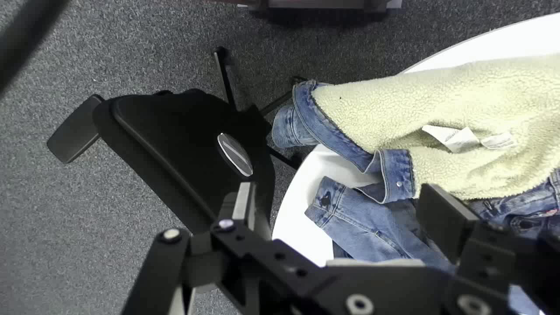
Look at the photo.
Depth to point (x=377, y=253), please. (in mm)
I'd say 619 mm.
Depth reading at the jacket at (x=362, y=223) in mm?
It's 592 mm away.
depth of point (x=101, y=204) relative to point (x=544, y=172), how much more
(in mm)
1428 mm farther.
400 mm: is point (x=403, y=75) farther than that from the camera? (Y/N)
Y
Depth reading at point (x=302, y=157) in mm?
1433 mm from the camera.
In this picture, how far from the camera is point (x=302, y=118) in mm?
Looks like 559 mm.
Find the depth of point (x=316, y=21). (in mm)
Somewhere near 1183 mm.
